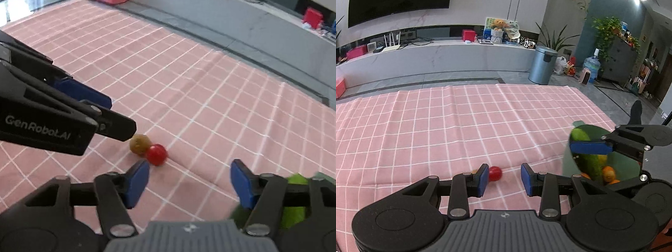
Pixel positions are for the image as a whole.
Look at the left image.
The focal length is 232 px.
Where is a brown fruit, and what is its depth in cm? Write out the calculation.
Pixel: (139, 144)
Opposite edges: (134, 153), (145, 135)
Size in the image = sqrt((145 - 134)^2 + (153 - 135)^2) = 21 px
Real size ≈ 2.7 cm
Distance from the camera = focal length * real size / size in the image = 232 * 2.7 / 21 = 29.8 cm
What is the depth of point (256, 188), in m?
0.095
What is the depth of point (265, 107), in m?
0.427
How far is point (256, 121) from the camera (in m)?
0.390
